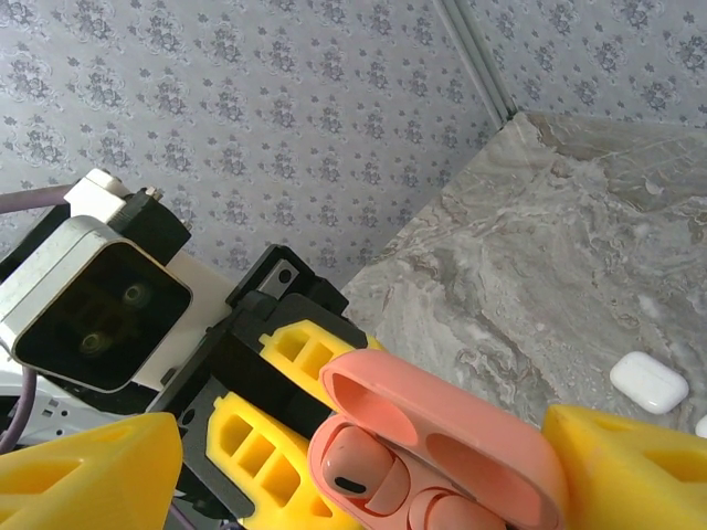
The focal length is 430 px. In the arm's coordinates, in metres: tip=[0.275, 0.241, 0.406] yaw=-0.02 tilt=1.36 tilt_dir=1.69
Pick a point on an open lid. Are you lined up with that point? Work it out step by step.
Open lid: at (442, 425)
Going straight down, the gripper lands at: (387, 450)
Gap right in the image ≈ 0.018 m
Gap up in the image ≈ -0.005 m, ignoring height (the point only appears above the landing spot because of the viewpoint)
Image right, in the arm's axes = (cos(yaw), sin(yaw)) = (cos(-0.02), sin(-0.02)) = (1.000, -0.020)
Image up, in the arm's axes = (-sin(yaw), cos(yaw)) = (0.020, 1.000)
Move = gap right × image right + gap up × image up = 0.018 × (1.000, -0.020) + (-0.005) × (0.020, 1.000) = (0.018, -0.005) m
Goal = tip + move = (0.275, 0.241) + (0.018, -0.005) = (0.293, 0.236) m
Length of the move = √(0.018² + (-0.005)²) = 0.019 m
Lined up (within 0.02 m)? 0.019 < 0.02, so yes
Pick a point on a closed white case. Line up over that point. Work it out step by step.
Closed white case: at (649, 382)
Going straight down, the gripper lands at: (387, 450)
Gap right in the image ≈ 0.088 m
Gap up in the image ≈ 0.187 m
Image right, in the arm's axes = (cos(yaw), sin(yaw)) = (cos(-0.02), sin(-0.02)) = (1.000, -0.020)
Image up, in the arm's axes = (-sin(yaw), cos(yaw)) = (0.020, 1.000)
Move = gap right × image right + gap up × image up = 0.088 × (1.000, -0.020) + 0.187 × (0.020, 1.000) = (0.092, 0.185) m
Goal = tip + move = (0.275, 0.241) + (0.092, 0.185) = (0.367, 0.426) m
Length of the move = √(0.092² + 0.185²) = 0.207 m
Lined up already (within 0.02 m)? 0.207 ≥ 0.02, so no
